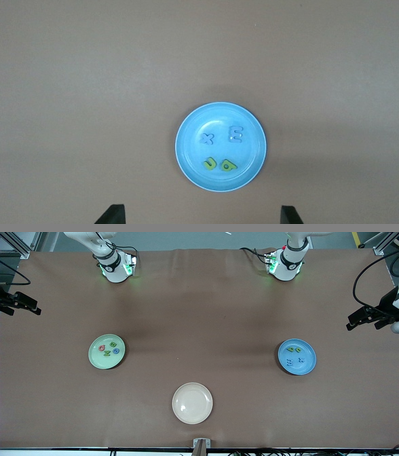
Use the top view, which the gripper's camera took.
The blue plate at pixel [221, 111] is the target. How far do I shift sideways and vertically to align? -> Right: 1.5 centimeters, then up: 4.7 centimeters
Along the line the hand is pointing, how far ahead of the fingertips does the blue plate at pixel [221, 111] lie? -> Approx. 42.9 centimeters
